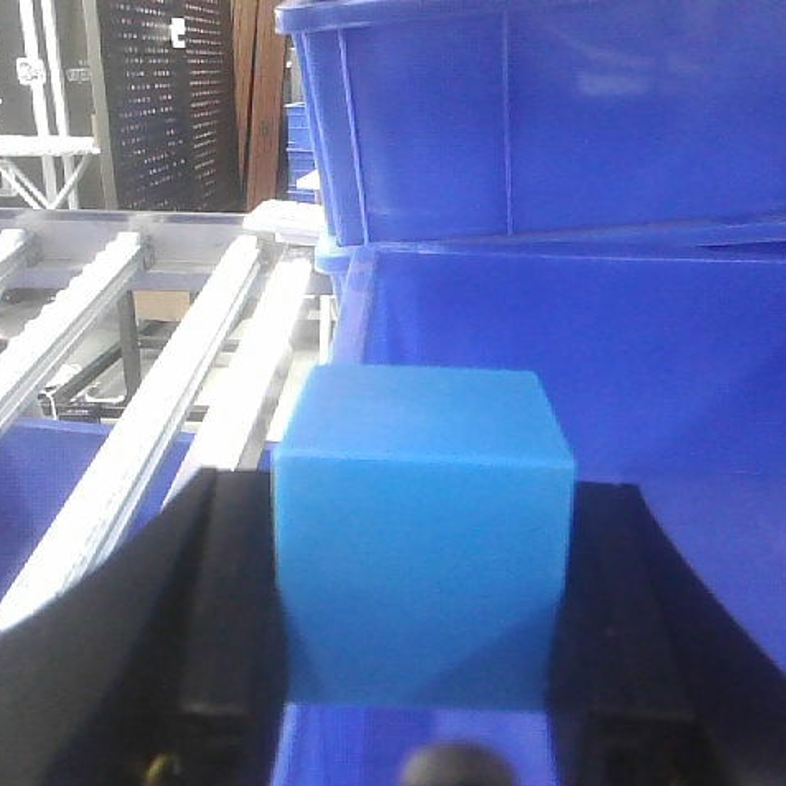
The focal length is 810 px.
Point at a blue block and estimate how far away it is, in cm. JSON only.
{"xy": [425, 478], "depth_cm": 9.4}
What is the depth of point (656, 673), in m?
0.08
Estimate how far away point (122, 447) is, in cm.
64.2
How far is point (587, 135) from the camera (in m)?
0.53
